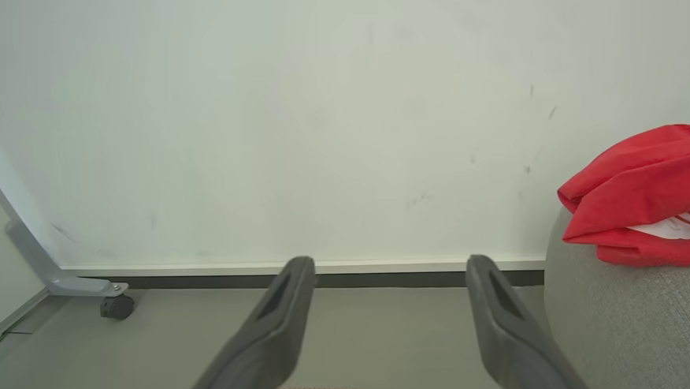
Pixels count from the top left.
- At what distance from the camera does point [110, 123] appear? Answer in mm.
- About 799 millimetres.
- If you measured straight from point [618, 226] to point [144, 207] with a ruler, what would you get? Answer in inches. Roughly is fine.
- About 34 inches.
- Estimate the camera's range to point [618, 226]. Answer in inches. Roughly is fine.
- About 12 inches.
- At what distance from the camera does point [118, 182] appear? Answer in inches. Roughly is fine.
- About 34 inches.
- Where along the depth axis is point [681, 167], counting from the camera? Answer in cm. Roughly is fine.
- About 26 centimetres.
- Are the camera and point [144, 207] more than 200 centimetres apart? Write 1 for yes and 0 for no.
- 0
